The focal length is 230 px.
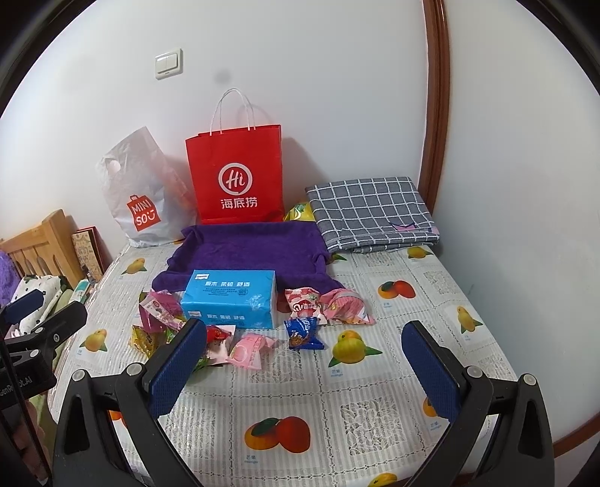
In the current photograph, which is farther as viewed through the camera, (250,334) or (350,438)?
(250,334)

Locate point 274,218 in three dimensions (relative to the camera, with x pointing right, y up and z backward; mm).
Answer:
(-77, 95, -596)

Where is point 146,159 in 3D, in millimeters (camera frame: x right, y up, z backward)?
(-374, 226, -418)

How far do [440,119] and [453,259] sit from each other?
0.443 metres

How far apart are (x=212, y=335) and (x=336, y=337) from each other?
7.73 inches

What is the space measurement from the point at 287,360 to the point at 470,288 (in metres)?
0.555

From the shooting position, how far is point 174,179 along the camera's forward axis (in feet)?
1.705

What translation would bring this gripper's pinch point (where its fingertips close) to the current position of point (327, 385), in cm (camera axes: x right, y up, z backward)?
(3.2, -14.6, -15.6)

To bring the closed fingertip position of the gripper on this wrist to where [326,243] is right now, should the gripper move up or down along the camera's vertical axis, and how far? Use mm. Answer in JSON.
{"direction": "up", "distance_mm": 63}

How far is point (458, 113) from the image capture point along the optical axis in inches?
18.39

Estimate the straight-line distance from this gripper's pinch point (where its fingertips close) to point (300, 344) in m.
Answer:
0.230

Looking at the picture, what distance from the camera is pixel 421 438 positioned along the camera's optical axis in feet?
0.668

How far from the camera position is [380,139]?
1.977 ft

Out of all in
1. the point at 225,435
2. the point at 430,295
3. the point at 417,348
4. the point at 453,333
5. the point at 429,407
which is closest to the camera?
the point at 417,348

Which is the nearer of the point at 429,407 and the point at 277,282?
the point at 429,407

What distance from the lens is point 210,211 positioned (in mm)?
566

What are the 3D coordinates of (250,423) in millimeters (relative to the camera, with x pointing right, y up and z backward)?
(-70, -219, -236)

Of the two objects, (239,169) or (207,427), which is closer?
(207,427)

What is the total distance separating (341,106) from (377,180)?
243 mm

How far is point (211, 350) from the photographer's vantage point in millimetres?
311

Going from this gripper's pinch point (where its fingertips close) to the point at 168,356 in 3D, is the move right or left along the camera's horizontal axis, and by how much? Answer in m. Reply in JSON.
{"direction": "left", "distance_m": 0.054}

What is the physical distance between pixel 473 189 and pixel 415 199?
191 mm

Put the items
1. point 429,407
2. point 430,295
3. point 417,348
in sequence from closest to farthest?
point 417,348 < point 429,407 < point 430,295

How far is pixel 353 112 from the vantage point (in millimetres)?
551

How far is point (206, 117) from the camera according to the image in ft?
1.678

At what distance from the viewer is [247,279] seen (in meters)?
0.377

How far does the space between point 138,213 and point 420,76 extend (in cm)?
91.6
